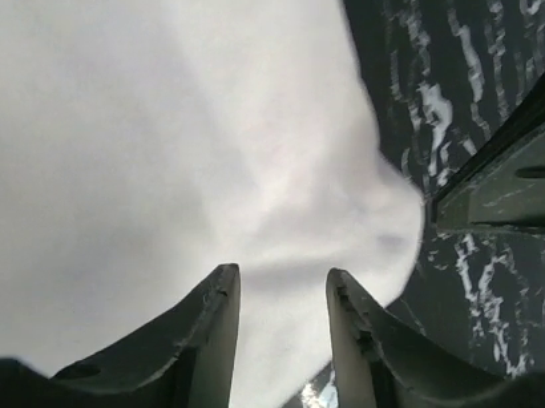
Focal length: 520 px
<question>Can you tell if the surface at (x=144, y=221) is more than 25 cm away from the camera?</question>
<answer>No</answer>
<question>Which one's nearer, the surface at (x=533, y=172) or the surface at (x=107, y=152)?</question>
<answer>surface at (x=107, y=152)</answer>
<question>By what amount is the surface at (x=543, y=298) deeper than the surface at (x=515, y=192), in centimeters? Number only.</question>
<answer>25.9</answer>
<question>How far does the surface at (x=245, y=251) lie from the point of view of this shot, in centimeters? Number only.</question>
<answer>19.1</answer>
<question>For this image, determine the depth of the surface at (x=181, y=230). Use centimeters. Number only.</question>
<answer>17.5</answer>
